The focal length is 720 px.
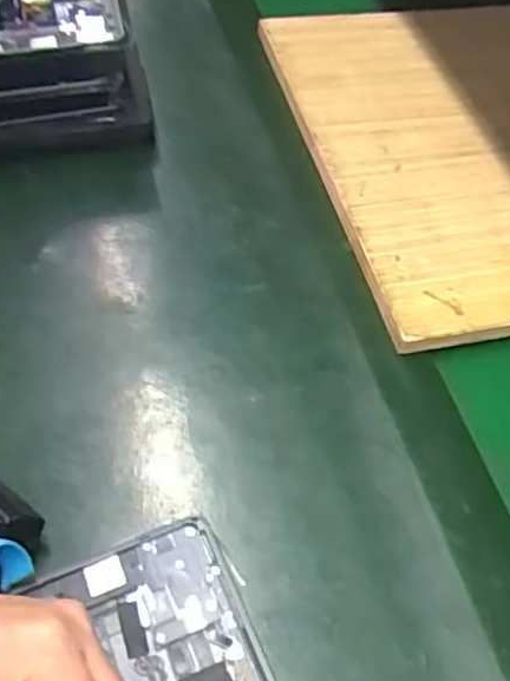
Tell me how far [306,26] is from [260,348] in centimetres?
33.0

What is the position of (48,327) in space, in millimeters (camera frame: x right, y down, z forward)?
(-130, -8, 455)

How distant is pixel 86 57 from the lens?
487 millimetres

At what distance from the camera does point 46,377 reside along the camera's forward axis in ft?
1.421

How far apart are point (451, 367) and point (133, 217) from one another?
24.6 centimetres

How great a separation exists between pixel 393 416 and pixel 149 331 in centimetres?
16.0

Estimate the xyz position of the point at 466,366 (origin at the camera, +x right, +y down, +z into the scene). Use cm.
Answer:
(13.3, 1.6, 44.9)

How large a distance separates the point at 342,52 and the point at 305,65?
0.131 ft

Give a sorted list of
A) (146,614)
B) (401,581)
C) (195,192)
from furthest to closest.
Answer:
(195,192) > (401,581) > (146,614)

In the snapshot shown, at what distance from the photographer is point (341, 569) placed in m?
0.369

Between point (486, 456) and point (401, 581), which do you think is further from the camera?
point (486, 456)

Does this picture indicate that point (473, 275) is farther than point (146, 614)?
Yes

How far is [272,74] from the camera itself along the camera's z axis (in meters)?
0.594

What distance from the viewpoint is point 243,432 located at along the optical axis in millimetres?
414

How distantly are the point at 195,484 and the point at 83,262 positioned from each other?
18.1 centimetres

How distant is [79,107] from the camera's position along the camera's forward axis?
518 millimetres

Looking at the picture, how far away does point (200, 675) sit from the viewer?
1.038 ft

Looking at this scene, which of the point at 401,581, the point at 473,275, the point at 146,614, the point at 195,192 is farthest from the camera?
the point at 195,192

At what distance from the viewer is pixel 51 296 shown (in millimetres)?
468

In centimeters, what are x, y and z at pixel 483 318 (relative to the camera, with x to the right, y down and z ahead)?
(14.2, -1.4, 44.7)

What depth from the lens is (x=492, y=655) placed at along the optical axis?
1.136ft

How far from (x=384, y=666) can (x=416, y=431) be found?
13.0 cm

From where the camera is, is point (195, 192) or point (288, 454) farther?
point (195, 192)
